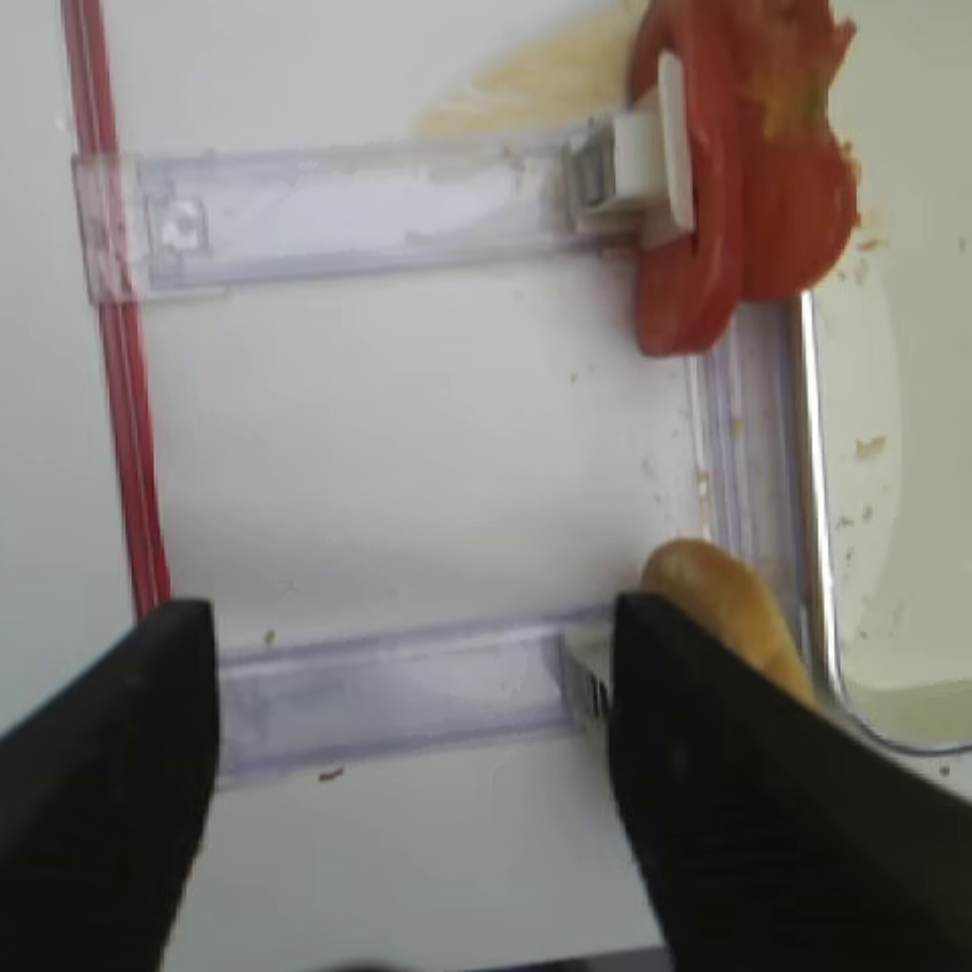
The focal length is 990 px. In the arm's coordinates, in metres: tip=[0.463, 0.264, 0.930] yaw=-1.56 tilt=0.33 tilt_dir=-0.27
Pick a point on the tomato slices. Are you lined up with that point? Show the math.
Tomato slices: at (742, 171)
Spot straight below the gripper: (353, 504)
Error right in the image ≈ 0.091 m
Error up in the image ≈ 0.084 m
Image right, in the arm's axes = (cos(yaw), sin(yaw)) = (cos(-1.56), sin(-1.56)) = (0.011, -1.000)
Image up, in the arm's axes = (-sin(yaw), cos(yaw)) = (1.000, 0.011)
Move = error right · image right + error up · image up = 0.091 · (0.011, -1.000) + 0.084 · (1.000, 0.011) = (0.085, -0.090) m
New position = tip + move = (0.463, 0.264) + (0.085, -0.090) = (0.548, 0.174) m
Length of the move = √(0.085² + (-0.090)²) = 0.124 m
Lined up (within 0.02 m)? 0.124 ≥ 0.02, so no
